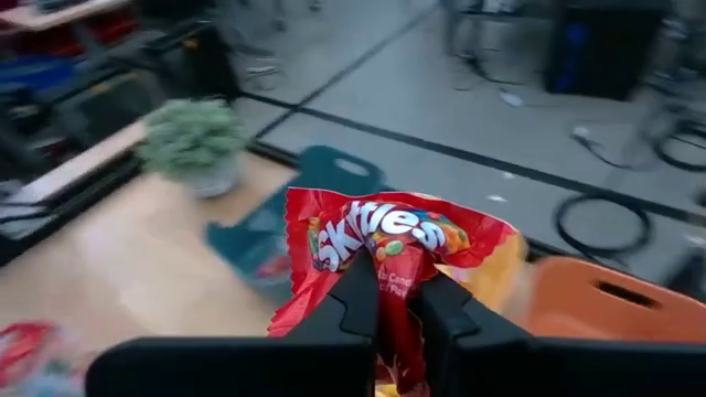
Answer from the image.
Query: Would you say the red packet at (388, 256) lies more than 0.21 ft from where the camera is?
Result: yes
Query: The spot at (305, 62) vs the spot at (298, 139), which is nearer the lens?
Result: The closer one is the spot at (298, 139).
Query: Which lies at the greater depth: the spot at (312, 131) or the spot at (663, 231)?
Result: the spot at (312, 131)
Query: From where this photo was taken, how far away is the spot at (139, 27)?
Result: Around 8.6 ft.
